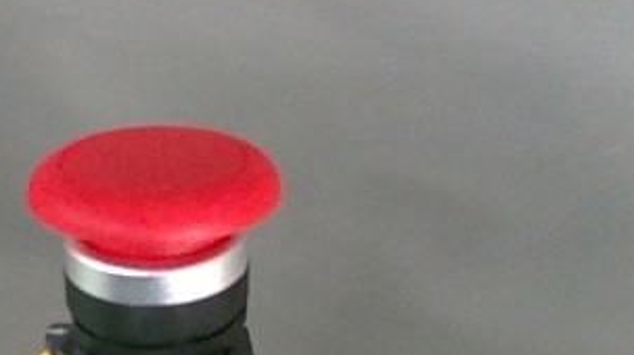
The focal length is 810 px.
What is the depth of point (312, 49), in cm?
23.0
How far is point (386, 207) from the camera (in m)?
0.24
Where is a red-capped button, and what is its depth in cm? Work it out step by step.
Pixel: (151, 193)
Edges: (28, 195), (279, 195)
Apparent size = 279 - 28 = 251 px
Real size ≈ 3.9 cm
Depth = focal length * real size / apparent size = 810 * 3.9 / 251 = 12.6 cm
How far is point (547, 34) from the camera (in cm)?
22.3
